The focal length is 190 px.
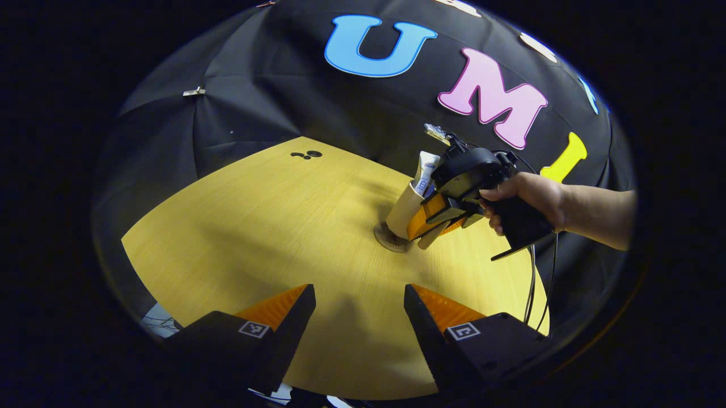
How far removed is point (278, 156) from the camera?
46.2 centimetres

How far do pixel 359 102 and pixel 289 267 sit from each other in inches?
21.32

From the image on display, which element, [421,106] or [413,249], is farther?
[421,106]

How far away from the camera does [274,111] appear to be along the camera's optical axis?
49.7cm

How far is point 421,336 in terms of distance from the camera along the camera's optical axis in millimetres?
86

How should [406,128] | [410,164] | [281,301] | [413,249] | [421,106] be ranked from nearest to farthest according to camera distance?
[281,301] → [413,249] → [421,106] → [406,128] → [410,164]

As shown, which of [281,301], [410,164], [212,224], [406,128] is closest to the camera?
[281,301]

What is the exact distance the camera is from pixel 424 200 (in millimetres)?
246

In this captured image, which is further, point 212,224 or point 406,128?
point 406,128

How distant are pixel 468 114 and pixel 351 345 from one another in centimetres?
67.5

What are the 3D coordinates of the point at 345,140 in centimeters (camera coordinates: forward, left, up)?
(60.6, 6.2, 27.6)

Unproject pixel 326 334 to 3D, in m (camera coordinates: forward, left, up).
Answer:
(0.170, 0.045, -0.176)

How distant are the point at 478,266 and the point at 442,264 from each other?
0.14 meters

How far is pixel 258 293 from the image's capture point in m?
0.18

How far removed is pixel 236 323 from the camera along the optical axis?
0.06 metres

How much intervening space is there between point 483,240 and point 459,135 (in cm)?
38.9

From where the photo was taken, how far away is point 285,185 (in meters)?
0.38

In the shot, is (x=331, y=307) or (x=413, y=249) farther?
(x=413, y=249)

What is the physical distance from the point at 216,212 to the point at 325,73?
1.741 ft

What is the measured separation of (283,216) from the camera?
0.30 meters

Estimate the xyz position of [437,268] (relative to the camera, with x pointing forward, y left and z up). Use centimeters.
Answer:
(32.3, -14.7, -13.6)

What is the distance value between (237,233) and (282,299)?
0.19m

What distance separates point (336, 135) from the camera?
59.3cm
